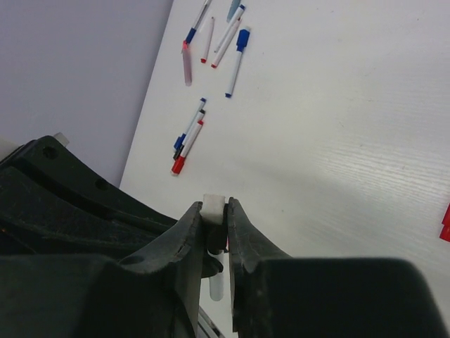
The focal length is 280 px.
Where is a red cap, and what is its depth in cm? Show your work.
Position in the image: (178, 163)
Opposite edges: (174, 173), (182, 157)
Size in the image = √((182 − 174)² + (173 − 157)²) = 18 px
Physical size ≈ 3.3 cm
Distance = focal length × physical size ÷ size in the image = 280 × 3.3 ÷ 18 = 51.3 cm
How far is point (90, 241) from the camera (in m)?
0.14
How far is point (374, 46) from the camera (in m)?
0.26
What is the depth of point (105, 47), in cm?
61.8
